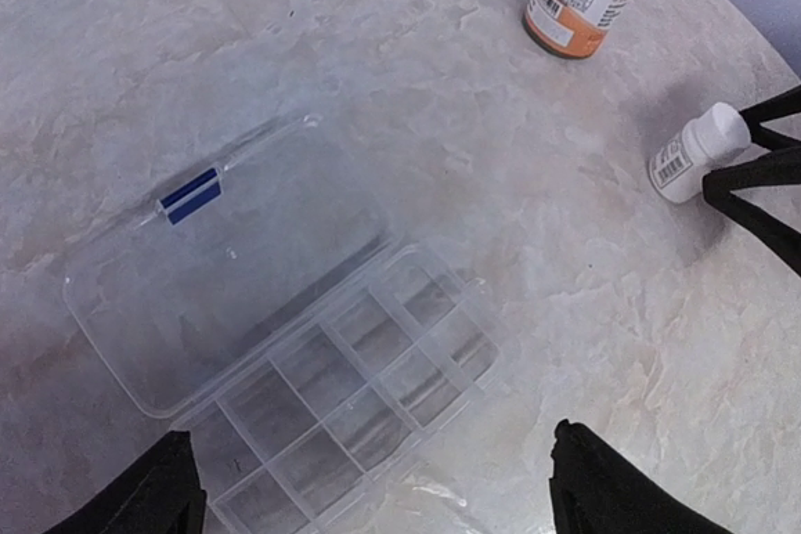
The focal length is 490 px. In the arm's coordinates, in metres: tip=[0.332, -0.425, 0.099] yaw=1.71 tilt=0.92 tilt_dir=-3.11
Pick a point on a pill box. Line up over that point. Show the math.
Pill box: pixel (469, 327)
Going straight down, the gripper lands at: (344, 449)
Gap right in the image ≈ 0.053 m
Gap up in the image ≈ 0.049 m
Image right, in the arm's axes = (cos(yaw), sin(yaw)) = (cos(1.71), sin(1.71)) = (-0.139, 0.990)
Image up, in the arm's axes = (-sin(yaw), cos(yaw)) = (-0.990, -0.139)
Move = gap right × image right + gap up × image up = 0.053 × (-0.139, 0.990) + 0.049 × (-0.990, -0.139) = (-0.056, 0.046) m
New position = tip + move = (0.332, -0.425) + (-0.056, 0.046) = (0.276, -0.379) m
Distance to move = √((-0.056)² + 0.046²) = 0.072 m
Lined up to begin with (within 0.02 m)? 0.072 ≥ 0.02, so no
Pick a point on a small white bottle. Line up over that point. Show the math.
Small white bottle: pixel (692, 157)
Going straight down, the gripper lands at: (344, 449)
Gap right in the image ≈ 0.174 m
Gap up in the image ≈ 0.121 m
Image right, in the arm's axes = (cos(yaw), sin(yaw)) = (cos(1.71), sin(1.71)) = (-0.139, 0.990)
Image up, in the arm's axes = (-sin(yaw), cos(yaw)) = (-0.990, -0.139)
Move = gap right × image right + gap up × image up = 0.174 × (-0.139, 0.990) + 0.121 × (-0.990, -0.139) = (-0.144, 0.155) m
New position = tip + move = (0.332, -0.425) + (-0.144, 0.155) = (0.188, -0.270) m
Distance to move = √((-0.144)² + 0.155²) = 0.212 m
Lined up to begin with (within 0.02 m)? 0.212 ≥ 0.02, so no
